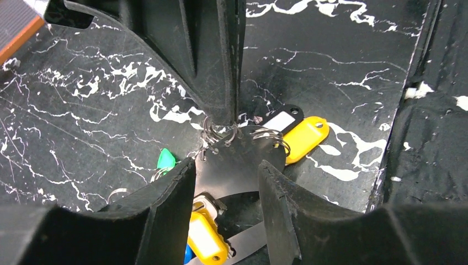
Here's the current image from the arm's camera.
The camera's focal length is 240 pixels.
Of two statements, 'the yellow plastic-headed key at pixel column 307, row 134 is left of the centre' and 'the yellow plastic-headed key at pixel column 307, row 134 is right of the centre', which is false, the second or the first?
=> the first
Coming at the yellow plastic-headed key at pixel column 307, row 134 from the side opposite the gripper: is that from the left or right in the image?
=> right
